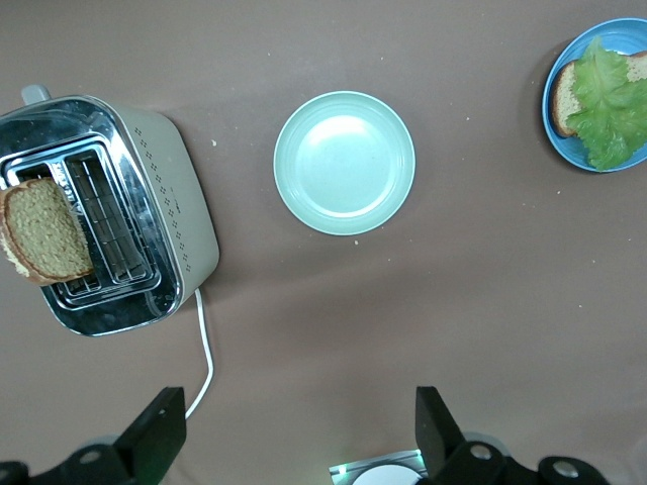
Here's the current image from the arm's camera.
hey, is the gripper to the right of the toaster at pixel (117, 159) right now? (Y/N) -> Y
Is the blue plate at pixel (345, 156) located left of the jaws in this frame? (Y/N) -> N
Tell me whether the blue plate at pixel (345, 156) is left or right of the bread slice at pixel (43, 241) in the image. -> right
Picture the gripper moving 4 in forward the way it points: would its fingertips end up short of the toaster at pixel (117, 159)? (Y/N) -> Y
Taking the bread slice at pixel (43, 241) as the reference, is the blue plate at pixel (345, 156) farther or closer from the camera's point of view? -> farther
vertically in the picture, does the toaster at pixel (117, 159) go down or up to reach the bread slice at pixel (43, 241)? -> down
